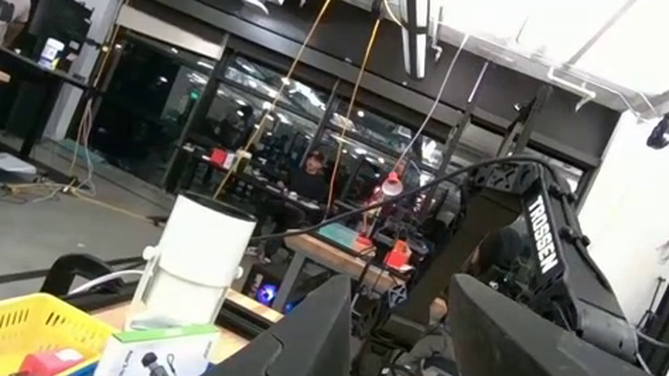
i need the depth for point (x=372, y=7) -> about 5.01m
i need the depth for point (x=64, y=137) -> about 5.25m
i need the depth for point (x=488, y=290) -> about 0.09m
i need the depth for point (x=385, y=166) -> about 4.90m
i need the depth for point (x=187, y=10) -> about 5.42m
